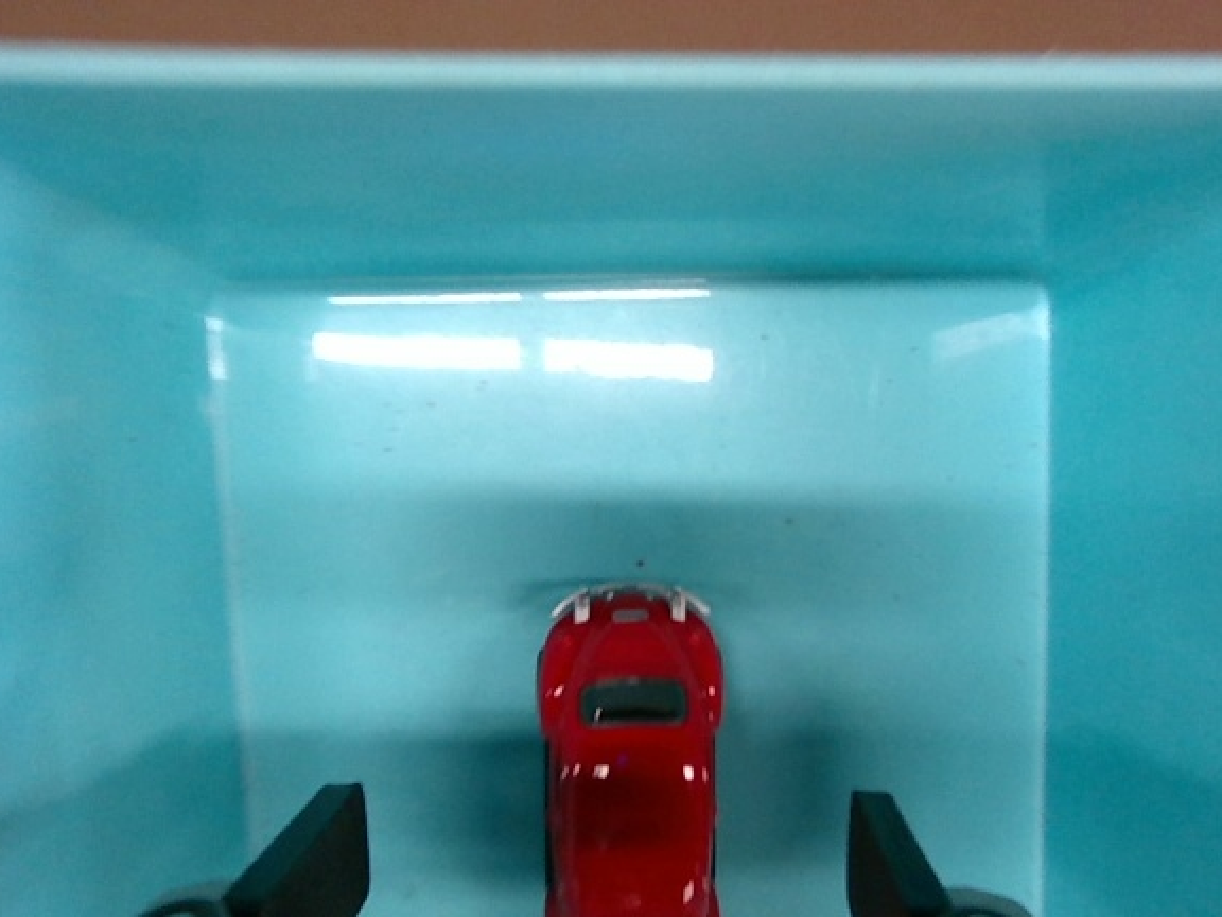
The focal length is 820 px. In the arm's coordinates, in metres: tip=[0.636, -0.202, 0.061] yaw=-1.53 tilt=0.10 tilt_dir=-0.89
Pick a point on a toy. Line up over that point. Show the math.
Toy: pixel (629, 667)
Spot straight below the gripper: (612, 771)
Gap right in the picture ≈ 0.004 m
Gap up in the picture ≈ 0.022 m
Picture right, in the arm's axes = (cos(yaw), sin(yaw)) = (cos(-1.53), sin(-1.53)) = (0.041, -0.999)
Picture up, in the arm's axes = (-sin(yaw), cos(yaw)) = (0.999, 0.041)
Move = gap right × picture right + gap up × picture up = 0.004 × (0.041, -0.999) + 0.022 × (0.999, 0.041) = (0.022, -0.003) m
New position = tip + move = (0.636, -0.202) + (0.022, -0.003) = (0.658, -0.205) m
Distance to move = √(0.022² + (-0.003)²) = 0.022 m
Lined up before the move (within 0.02 m)? 0.022 ≥ 0.02, so no
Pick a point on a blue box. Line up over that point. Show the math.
Blue box: pixel (940, 361)
Spot straight below the gripper: (612, 771)
Gap right in the picture ≈ 0.090 m
Gap up in the picture ≈ 0.096 m
Picture right, in the arm's axes = (cos(yaw), sin(yaw)) = (cos(-1.53), sin(-1.53)) = (0.041, -0.999)
Picture up, in the arm's axes = (-sin(yaw), cos(yaw)) = (0.999, 0.041)
Move = gap right × picture right + gap up × picture up = 0.090 × (0.041, -0.999) + 0.096 × (0.999, 0.041) = (0.100, -0.086) m
New position = tip + move = (0.636, -0.202) + (0.100, -0.086) = (0.736, -0.288) m
Distance to move = √(0.100² + (-0.086)²) = 0.132 m
Lined up before the move (within 0.02 m)? 0.132 ≥ 0.02, so no
